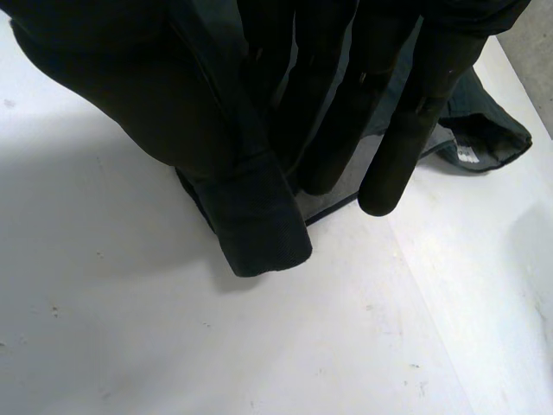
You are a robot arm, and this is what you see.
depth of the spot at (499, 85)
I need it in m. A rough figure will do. I'd estimate 0.49m.
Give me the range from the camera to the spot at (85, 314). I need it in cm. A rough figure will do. That's 12cm.
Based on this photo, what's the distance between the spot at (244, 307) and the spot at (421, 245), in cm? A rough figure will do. Around 15cm.
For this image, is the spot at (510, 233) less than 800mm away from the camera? yes
